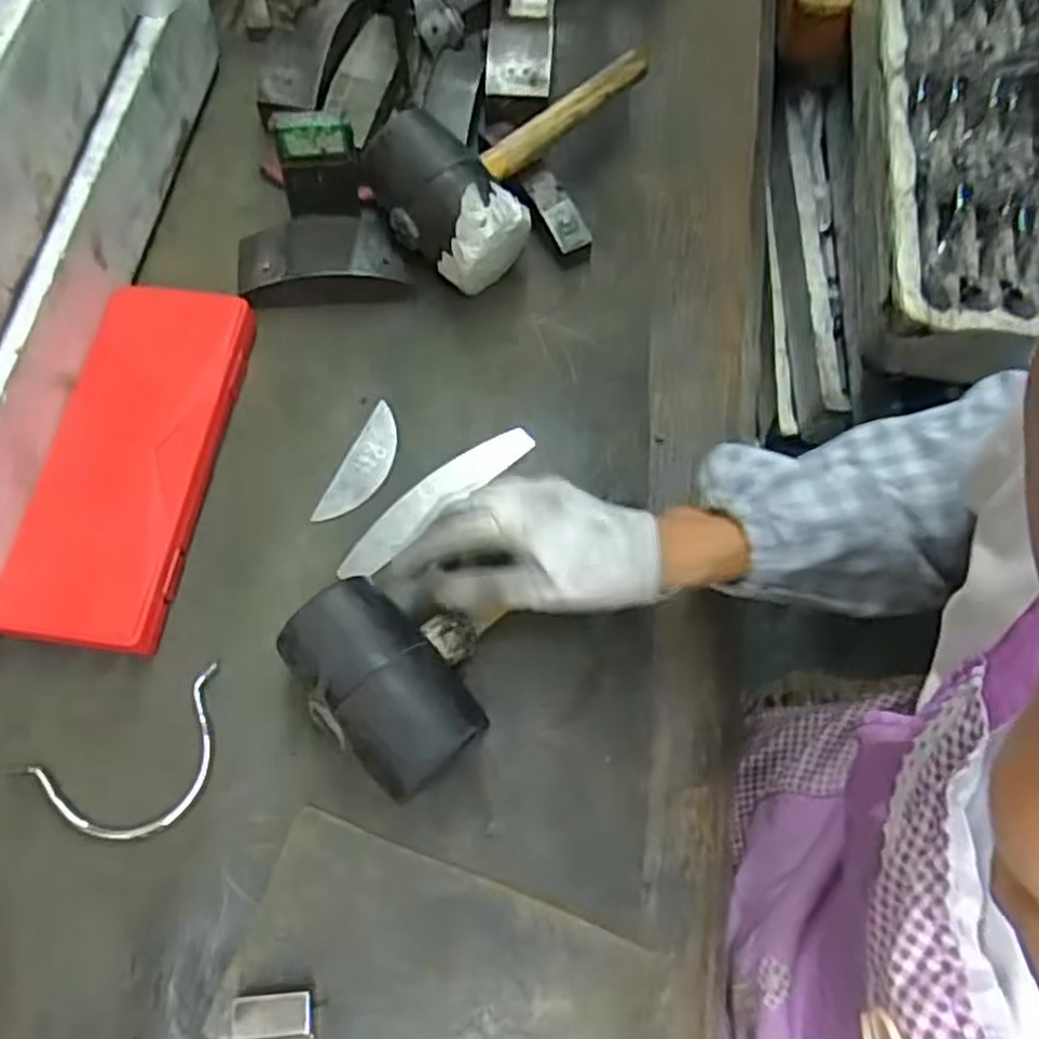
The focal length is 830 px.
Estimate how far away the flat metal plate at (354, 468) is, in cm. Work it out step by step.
Edges: (386, 402), (314, 523)
Physical size ≈ 9.4 cm
Size in the image = √((386 - 314)² + (523 - 402)²) = 141 px
Distance from the camera = focal length × physical size / size in the image = 830 × 9.4 / 141 = 55.3 cm
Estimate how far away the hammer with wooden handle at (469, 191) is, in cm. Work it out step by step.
Edges: (636, 52), (466, 297)
Physical size ≈ 22.0 cm
Size in the image = √((636 - 466)² + (297 - 52)²) = 298 px
Distance from the camera = focal length × physical size / size in the image = 830 × 22.0 / 298 = 61.3 cm
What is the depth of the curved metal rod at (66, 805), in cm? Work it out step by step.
Edges: (25, 776), (219, 668)
Physical size ≈ 12.5 cm
Size in the image = √((219 - 25)² + (776 - 668)²) = 222 px
Distance from the camera = focal length × physical size / size in the image = 830 × 12.5 / 222 = 46.7 cm
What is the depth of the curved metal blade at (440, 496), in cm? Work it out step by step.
Edges: (338, 573), (524, 429)
Physical size ≈ 15.4 cm
Size in the image = √((524 - 338)² + (573 - 429)²) = 235 px
Distance from the camera = focal length × physical size / size in the image = 830 × 15.4 / 235 = 54.4 cm
